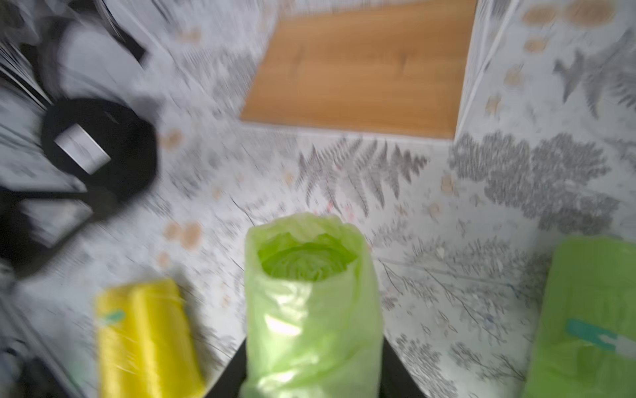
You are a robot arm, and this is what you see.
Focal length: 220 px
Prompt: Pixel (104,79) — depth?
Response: around 504 millimeters

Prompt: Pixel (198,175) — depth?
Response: around 350 millimeters

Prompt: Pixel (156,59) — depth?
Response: around 497 millimeters

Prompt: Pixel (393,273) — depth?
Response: around 222 millimeters

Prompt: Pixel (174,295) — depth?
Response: around 276 millimeters

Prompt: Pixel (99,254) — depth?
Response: around 373 millimeters

